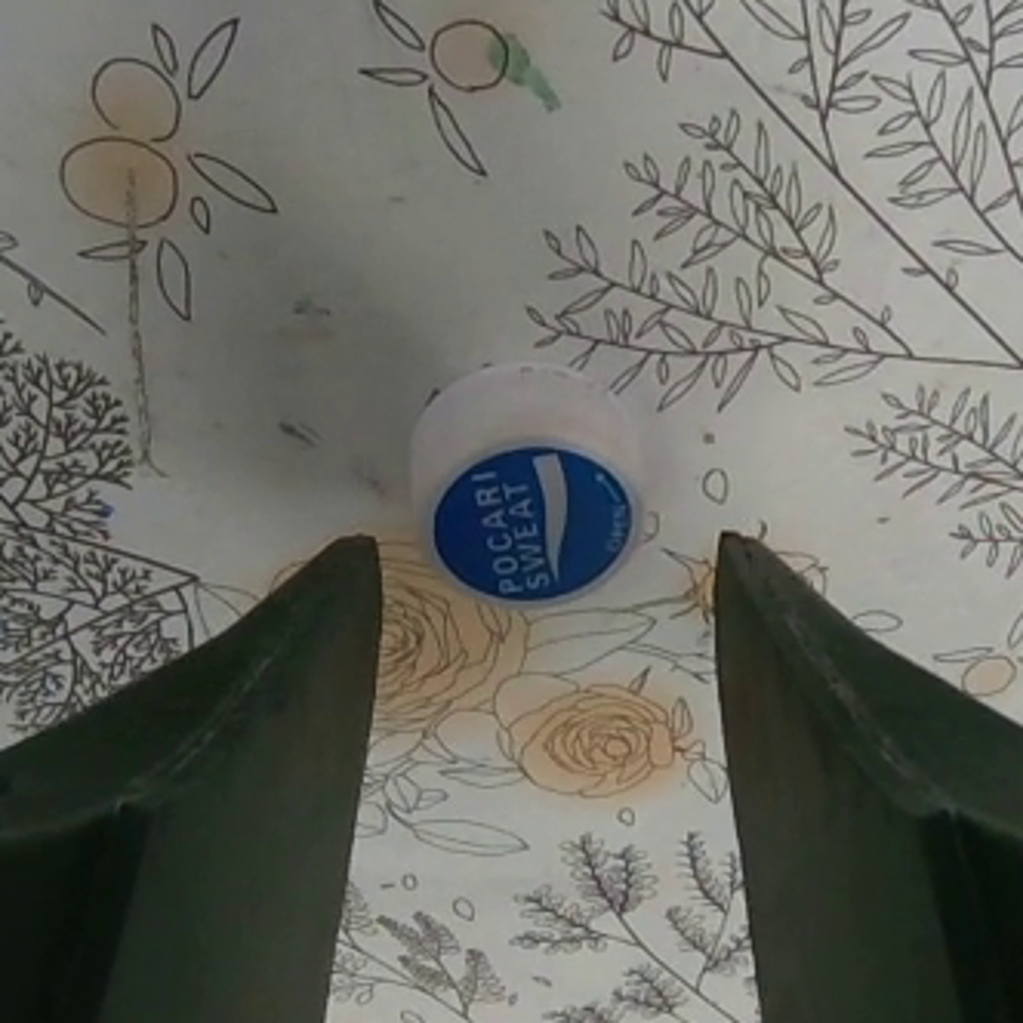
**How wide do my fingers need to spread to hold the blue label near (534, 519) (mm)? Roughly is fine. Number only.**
24

